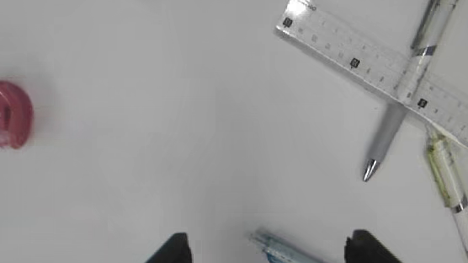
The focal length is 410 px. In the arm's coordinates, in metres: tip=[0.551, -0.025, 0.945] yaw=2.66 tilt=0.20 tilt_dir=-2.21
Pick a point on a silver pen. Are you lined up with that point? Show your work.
Silver pen: at (281, 253)
Spot straight below the gripper: (255, 141)
Gap right in the picture ≈ 0.017 m
Gap up in the picture ≈ -0.073 m
Picture right, in the arm's axes = (cos(yaw), sin(yaw)) = (cos(2.66), sin(2.66)) = (-0.886, 0.463)
Picture up, in the arm's axes = (-sin(yaw), cos(yaw)) = (-0.463, -0.886)
Move = gap right · picture right + gap up · picture up = 0.017 · (-0.886, 0.463) + (-0.073) · (-0.463, -0.886) = (0.019, 0.073) m
Target = tip + move = (0.551, -0.025) + (0.019, 0.073) = (0.570, 0.048) m
Distance to move = √(0.019² + 0.073²) = 0.075 m
Lined up (within 0.02 m)? 0.075 ≥ 0.02, so no
